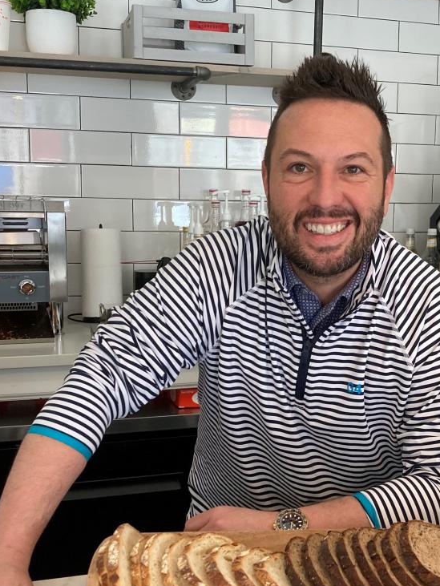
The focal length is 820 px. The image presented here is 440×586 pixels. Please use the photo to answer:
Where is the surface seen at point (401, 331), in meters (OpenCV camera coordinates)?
(0.31, 0.07, 1.39)

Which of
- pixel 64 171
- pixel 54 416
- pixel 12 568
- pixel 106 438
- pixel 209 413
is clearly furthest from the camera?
pixel 64 171

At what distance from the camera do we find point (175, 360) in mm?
1481

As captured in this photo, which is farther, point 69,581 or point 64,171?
point 64,171

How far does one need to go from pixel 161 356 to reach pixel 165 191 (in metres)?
1.47

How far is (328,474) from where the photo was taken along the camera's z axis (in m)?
1.46

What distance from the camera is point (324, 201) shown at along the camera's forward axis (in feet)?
4.66

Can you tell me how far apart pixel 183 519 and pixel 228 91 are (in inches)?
58.5

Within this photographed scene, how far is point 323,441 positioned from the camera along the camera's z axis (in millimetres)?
1445

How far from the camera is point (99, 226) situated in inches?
110

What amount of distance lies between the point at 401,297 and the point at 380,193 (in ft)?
0.64

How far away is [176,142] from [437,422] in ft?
5.79

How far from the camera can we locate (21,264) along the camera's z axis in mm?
2299

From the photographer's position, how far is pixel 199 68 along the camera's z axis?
254 cm

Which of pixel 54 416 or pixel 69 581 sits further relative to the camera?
pixel 54 416

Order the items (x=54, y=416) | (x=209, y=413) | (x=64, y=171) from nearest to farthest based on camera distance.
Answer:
(x=54, y=416)
(x=209, y=413)
(x=64, y=171)

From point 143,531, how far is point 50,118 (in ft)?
4.48

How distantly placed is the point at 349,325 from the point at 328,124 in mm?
344

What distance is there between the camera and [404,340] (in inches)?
54.7

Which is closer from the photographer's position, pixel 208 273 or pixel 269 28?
pixel 208 273

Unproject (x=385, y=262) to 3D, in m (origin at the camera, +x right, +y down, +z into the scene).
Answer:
(0.30, -0.06, 1.49)

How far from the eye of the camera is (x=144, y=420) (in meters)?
2.21

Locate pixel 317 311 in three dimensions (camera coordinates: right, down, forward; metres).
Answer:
(0.18, 0.03, 1.47)
